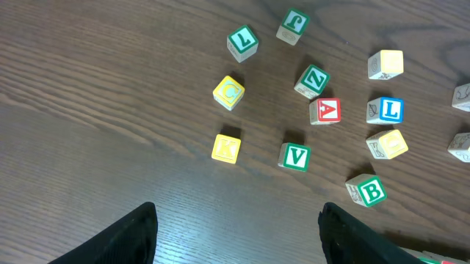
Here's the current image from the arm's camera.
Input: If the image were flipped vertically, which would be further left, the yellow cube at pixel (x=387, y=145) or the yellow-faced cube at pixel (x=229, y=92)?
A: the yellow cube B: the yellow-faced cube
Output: B: the yellow-faced cube
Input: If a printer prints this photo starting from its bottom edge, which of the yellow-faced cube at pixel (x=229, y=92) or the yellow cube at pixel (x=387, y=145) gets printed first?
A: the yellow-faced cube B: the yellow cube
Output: B: the yellow cube
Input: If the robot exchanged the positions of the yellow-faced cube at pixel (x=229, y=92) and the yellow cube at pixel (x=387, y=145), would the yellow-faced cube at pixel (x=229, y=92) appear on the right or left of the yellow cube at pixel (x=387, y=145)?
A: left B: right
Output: B: right
